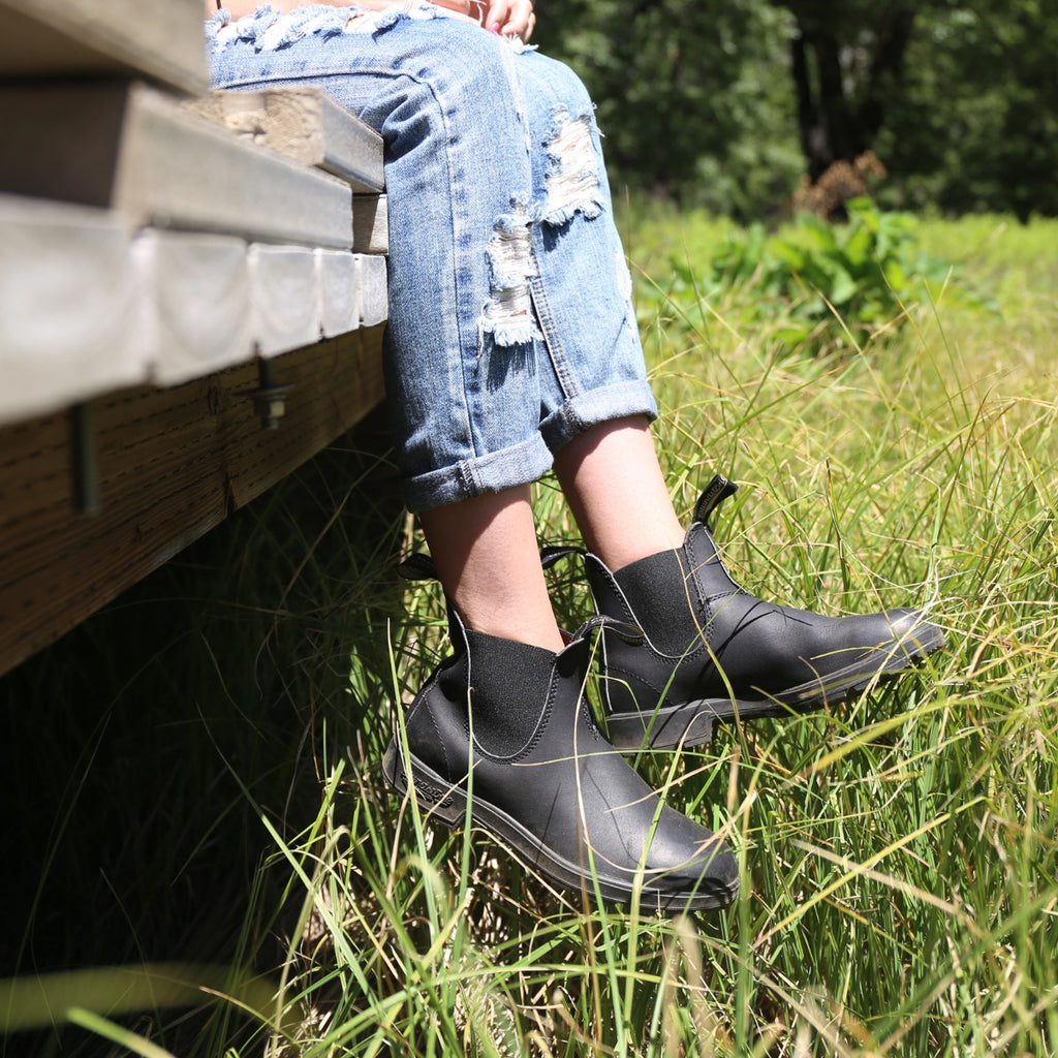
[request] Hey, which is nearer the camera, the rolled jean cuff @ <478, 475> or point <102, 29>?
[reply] point <102, 29>
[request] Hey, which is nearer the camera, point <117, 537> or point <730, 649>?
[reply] point <117, 537>
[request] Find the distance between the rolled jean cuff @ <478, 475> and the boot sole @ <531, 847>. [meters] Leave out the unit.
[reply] 0.28
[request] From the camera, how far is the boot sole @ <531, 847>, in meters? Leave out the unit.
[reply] 1.25
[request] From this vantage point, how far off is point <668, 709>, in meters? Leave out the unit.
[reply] 1.34
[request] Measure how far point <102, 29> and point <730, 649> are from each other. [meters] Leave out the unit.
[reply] 0.75
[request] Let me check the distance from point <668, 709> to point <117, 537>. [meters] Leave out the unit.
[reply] 0.49
